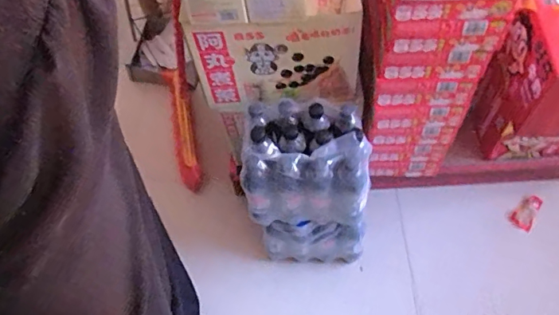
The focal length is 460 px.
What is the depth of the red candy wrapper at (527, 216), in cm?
131.4
